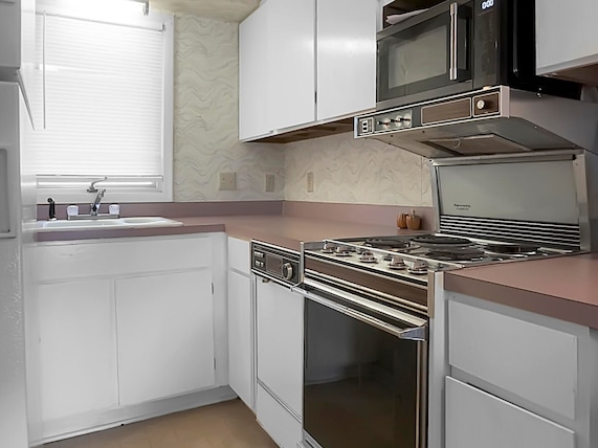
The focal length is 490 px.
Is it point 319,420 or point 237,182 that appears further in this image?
point 237,182

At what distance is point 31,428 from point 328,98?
158 cm

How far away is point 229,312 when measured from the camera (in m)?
2.49

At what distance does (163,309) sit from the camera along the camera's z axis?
2369mm

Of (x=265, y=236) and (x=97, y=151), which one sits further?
(x=97, y=151)

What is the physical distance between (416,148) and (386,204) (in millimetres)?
534

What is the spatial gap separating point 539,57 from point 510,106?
0.15 metres

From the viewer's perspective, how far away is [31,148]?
1605mm

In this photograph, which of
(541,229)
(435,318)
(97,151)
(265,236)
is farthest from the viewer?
(97,151)

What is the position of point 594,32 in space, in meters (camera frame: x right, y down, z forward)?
(0.69, -0.45, 1.14)

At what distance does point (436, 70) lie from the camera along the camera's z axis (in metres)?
1.48

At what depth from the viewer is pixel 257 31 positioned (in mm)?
2830

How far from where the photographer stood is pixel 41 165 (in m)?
2.69

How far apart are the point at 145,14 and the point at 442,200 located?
81.6 inches

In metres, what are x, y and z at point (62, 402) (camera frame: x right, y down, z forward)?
(-1.03, 0.78, 2.18)

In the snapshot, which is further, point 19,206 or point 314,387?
point 314,387

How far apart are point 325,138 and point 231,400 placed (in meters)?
1.53

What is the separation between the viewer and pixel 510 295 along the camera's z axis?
3.16 ft

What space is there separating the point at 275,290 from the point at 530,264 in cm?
101

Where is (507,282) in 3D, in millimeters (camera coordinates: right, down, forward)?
(429, 120, 1003)

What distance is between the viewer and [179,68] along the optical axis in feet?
9.91

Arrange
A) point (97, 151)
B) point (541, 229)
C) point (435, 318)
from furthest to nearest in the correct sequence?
point (97, 151), point (541, 229), point (435, 318)

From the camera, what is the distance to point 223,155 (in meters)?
3.18
